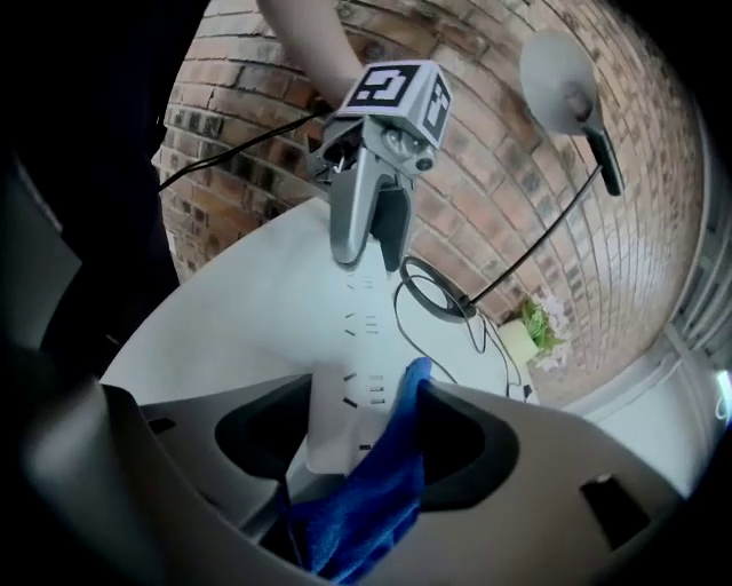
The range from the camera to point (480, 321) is 39.4 centimetres.
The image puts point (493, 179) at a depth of 24.0 centimetres.
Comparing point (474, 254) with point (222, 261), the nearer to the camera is point (222, 261).
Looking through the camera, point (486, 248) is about 33.1 centimetres away.
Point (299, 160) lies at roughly 26.9 centimetres from the camera.
